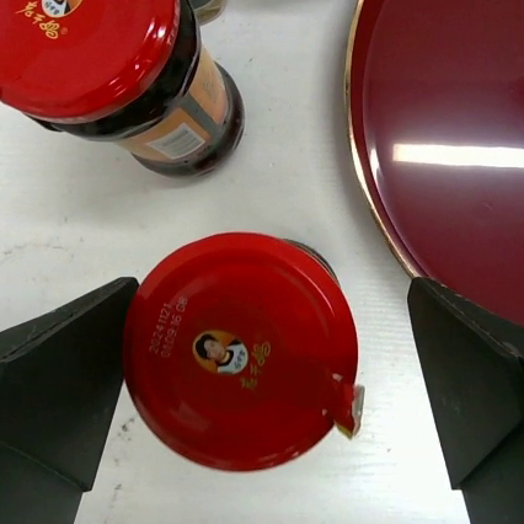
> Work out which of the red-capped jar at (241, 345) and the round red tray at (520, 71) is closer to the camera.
The red-capped jar
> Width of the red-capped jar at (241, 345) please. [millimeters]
64 millimeters
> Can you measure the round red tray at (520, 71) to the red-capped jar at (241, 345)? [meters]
0.221 meters
